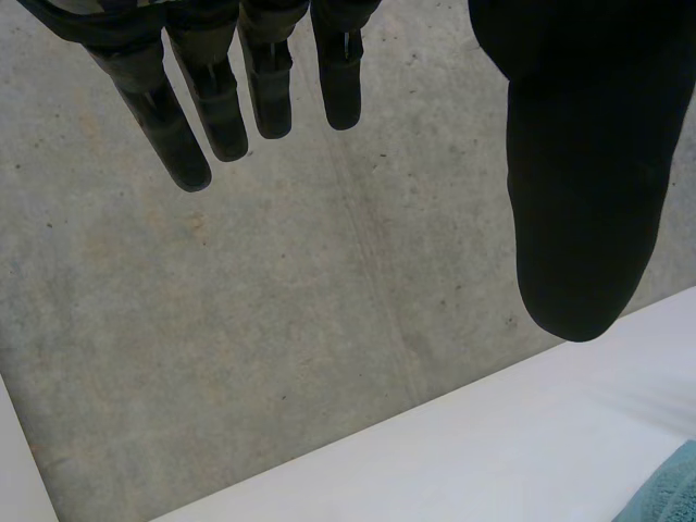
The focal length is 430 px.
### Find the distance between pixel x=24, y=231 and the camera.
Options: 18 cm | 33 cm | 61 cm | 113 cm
61 cm

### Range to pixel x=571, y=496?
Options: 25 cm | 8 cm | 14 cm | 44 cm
44 cm

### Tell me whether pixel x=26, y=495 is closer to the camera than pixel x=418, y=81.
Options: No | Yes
Yes

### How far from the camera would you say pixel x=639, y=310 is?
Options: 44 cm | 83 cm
83 cm

